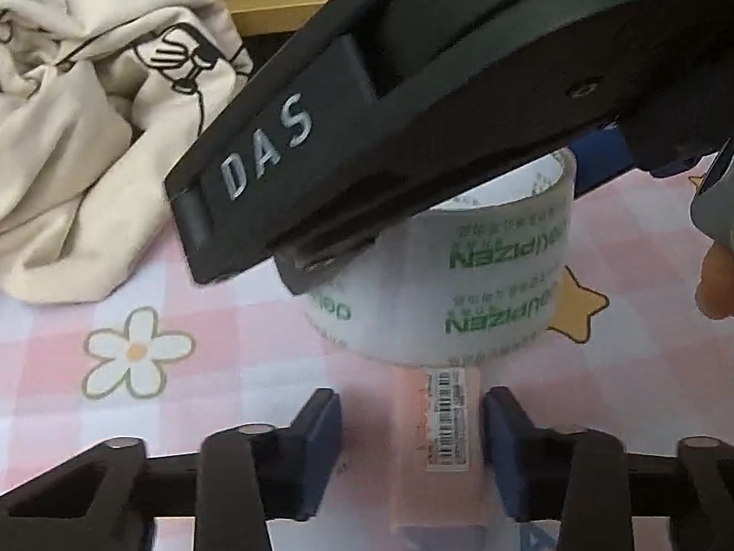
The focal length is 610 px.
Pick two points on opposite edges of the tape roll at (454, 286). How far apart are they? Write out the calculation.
Actual size ≈ 6.9 cm
Edges: (337, 342), (568, 234)
Size in the image = √((568 − 337)² + (342 − 234)²) = 255 px
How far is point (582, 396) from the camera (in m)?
0.18
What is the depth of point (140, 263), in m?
0.21
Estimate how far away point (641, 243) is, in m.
0.23
